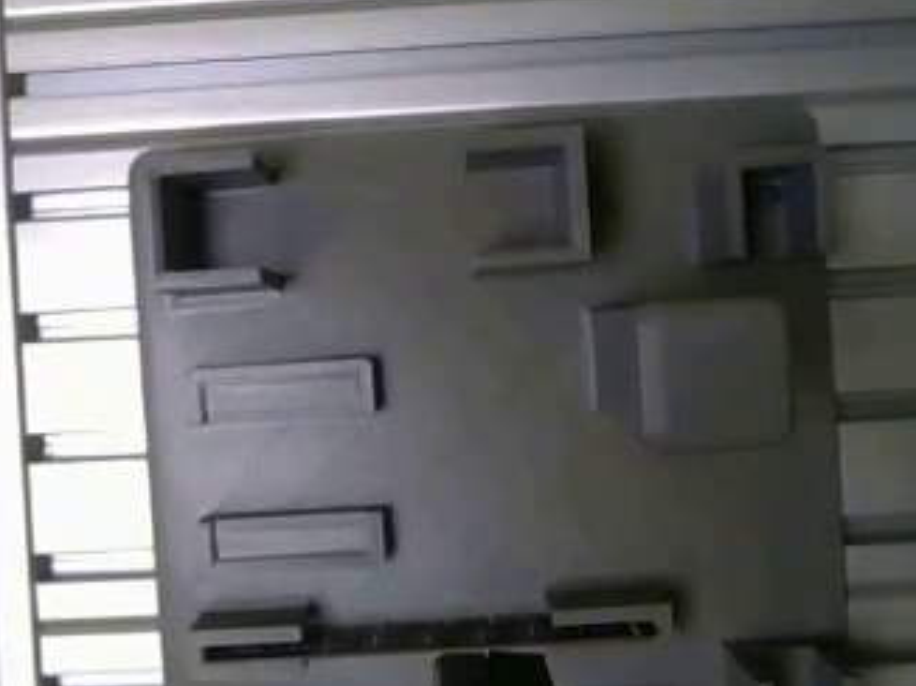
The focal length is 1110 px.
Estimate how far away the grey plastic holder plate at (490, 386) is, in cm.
34.9
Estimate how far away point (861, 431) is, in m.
0.351
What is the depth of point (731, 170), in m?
0.307
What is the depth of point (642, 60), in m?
0.352
